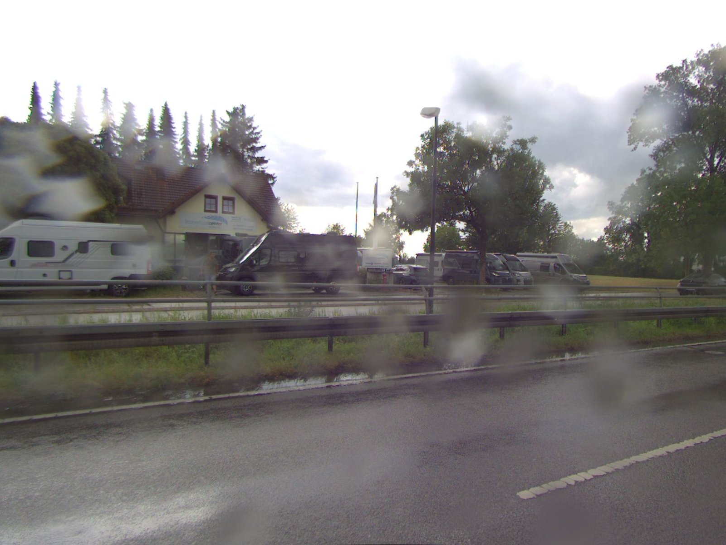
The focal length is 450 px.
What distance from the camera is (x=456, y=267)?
31316 millimetres

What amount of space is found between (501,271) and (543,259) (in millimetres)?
6250

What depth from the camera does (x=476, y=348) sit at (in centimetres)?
824

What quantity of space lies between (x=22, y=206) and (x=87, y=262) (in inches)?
158

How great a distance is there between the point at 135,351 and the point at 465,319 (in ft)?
19.0

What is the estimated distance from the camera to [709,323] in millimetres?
12156

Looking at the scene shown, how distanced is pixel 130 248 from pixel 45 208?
14.5 ft

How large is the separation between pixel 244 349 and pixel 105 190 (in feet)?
56.4

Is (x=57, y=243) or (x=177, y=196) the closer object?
(x=57, y=243)

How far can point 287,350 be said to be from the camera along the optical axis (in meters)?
7.60

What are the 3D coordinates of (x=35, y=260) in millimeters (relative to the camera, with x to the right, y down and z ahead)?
(-10950, -390, 15858)

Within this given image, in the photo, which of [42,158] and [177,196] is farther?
[177,196]

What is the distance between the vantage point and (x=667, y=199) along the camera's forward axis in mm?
40587

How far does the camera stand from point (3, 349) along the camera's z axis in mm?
5590

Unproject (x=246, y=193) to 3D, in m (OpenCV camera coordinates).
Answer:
(-7.97, -5.18, 31.38)

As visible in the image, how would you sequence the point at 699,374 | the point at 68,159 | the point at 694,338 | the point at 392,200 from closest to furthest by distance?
the point at 699,374
the point at 694,338
the point at 68,159
the point at 392,200

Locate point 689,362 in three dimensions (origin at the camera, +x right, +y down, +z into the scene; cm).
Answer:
(590, 156, 766)

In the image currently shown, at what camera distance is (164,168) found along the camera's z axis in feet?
110

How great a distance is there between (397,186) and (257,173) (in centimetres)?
1536

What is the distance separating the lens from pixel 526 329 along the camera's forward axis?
405 inches

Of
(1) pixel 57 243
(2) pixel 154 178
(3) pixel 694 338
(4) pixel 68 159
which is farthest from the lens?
(2) pixel 154 178

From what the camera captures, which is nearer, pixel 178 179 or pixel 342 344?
pixel 342 344

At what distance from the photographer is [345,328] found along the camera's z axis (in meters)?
7.47
